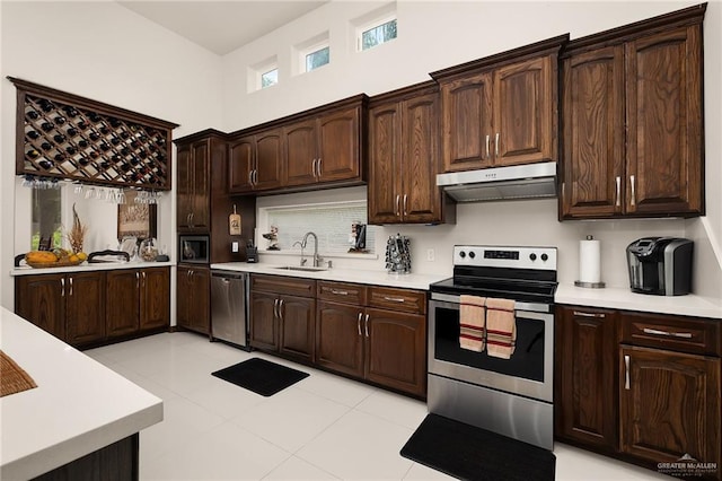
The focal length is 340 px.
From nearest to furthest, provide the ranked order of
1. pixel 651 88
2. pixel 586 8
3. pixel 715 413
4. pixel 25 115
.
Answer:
pixel 715 413 < pixel 651 88 < pixel 586 8 < pixel 25 115

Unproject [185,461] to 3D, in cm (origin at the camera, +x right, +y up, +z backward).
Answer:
(-100, -125, -196)

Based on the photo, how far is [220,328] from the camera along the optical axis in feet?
13.1

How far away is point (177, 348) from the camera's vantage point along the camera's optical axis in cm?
385

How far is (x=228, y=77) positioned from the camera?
16.6 ft

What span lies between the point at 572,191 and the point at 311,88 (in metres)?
3.09

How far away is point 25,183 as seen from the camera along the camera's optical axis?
342 cm

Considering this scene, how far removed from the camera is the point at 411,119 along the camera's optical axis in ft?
9.73

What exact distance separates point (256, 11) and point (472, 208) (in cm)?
353

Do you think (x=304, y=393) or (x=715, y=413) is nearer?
(x=715, y=413)

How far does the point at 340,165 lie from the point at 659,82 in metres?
2.36

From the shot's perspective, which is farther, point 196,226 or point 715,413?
point 196,226

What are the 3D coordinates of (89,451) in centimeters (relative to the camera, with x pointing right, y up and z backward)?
(-54, -42, -68)

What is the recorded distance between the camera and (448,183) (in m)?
2.66

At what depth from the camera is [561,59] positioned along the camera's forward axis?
2350mm

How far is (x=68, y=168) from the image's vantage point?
12.1 ft

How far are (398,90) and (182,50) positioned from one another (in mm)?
3431

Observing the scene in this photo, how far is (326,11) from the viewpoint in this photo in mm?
4000

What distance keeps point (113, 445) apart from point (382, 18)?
418 centimetres

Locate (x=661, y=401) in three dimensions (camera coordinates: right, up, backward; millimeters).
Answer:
(1579, -844, -1810)

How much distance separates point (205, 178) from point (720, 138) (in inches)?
175

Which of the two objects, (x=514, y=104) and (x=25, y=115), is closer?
(x=514, y=104)

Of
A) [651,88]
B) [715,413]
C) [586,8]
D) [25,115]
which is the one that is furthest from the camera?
[25,115]
